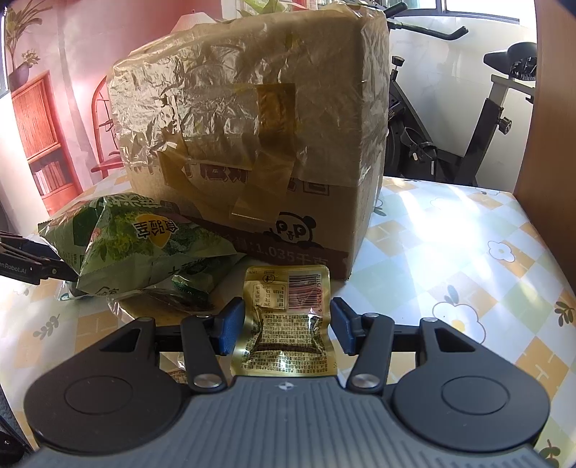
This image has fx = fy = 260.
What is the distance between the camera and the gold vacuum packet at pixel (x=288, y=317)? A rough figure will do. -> Approx. 13 cm.
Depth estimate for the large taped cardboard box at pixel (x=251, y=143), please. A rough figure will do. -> Approx. 19 cm.
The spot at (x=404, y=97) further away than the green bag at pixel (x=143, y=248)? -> Yes.
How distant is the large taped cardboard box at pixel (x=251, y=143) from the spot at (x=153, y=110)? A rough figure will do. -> Approx. 12 cm.
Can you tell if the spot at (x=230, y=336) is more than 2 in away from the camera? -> Yes.
